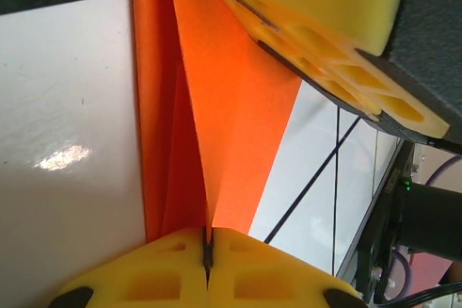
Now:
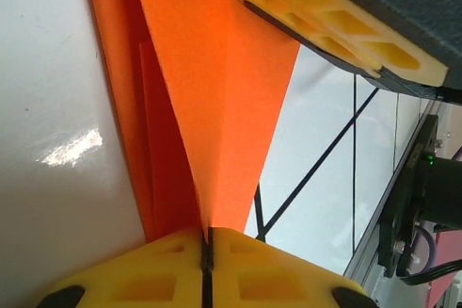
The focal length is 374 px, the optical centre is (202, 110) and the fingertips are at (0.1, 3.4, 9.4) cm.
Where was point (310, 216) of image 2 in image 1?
[293, 244]
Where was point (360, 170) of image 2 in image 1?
[341, 196]
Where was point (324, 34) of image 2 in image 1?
[330, 78]
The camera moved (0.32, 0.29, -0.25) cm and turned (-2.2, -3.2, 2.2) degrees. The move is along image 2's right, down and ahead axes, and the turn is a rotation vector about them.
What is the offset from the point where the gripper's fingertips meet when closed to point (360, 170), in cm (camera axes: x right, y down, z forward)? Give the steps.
Same point in image 1: (341, 196)
Lens distortion: small
With the camera's turn undone = (341, 196) rotated by (2.2, 3.2, -2.2) degrees = (367, 177)
Disparity in x = 367 - 360 = 7 px, too small to triangulate
Estimated depth: about 22.6 cm
Right of the camera: about 9.7 cm
Down from the camera: about 3.6 cm
Offset = (right, down, depth) - fingertips = (9.7, 3.6, 22.6) - (0.1, 3.4, 9.4) = (9.6, 0.2, 13.2) cm
Would closing now pinch that exact spot? no
